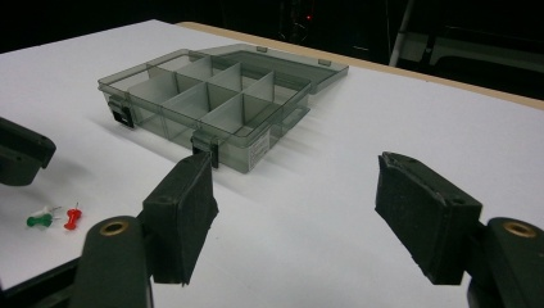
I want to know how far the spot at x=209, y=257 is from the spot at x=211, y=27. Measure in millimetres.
598 mm
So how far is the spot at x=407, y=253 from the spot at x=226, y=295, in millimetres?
123 mm
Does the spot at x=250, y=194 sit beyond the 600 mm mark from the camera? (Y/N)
N
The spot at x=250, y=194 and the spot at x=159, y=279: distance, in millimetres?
158 mm
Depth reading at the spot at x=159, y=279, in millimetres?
71 mm
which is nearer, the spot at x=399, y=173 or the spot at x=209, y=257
the spot at x=399, y=173
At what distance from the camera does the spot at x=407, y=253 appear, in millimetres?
190 mm
